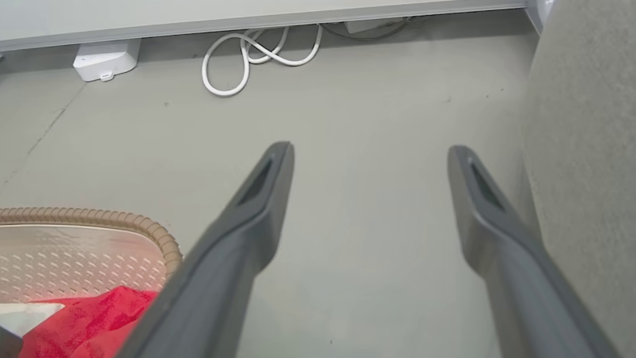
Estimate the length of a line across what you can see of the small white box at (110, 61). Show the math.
Real size ≈ 10.1 cm
Endpoints: (73, 64), (136, 59)
Size in pixels = √((136 − 73)² + (64 − 59)²) = 63 px
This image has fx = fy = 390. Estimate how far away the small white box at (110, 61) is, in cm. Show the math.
Depth = focal length × real size ÷ size in pixels = 390 × 10.1 ÷ 63 = 62.5 cm
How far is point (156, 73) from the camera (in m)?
0.642
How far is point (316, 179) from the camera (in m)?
0.469
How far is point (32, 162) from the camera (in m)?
0.535
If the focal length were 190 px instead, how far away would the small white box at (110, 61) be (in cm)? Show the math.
Depth = focal length × real size ÷ size in pixels = 190 × 10.1 ÷ 63 = 30.5 cm
